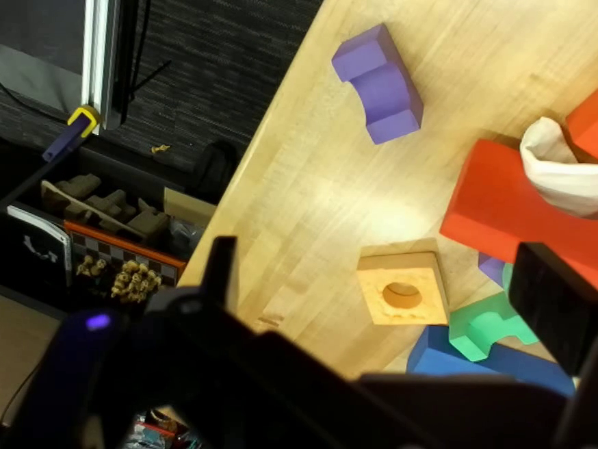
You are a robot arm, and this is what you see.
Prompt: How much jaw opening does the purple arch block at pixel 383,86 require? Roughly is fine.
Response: 4 centimetres

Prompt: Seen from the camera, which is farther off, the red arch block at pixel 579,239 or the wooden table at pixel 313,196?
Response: The wooden table

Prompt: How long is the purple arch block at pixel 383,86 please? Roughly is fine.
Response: 8 centimetres

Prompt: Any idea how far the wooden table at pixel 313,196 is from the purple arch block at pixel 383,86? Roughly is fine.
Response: 14 centimetres

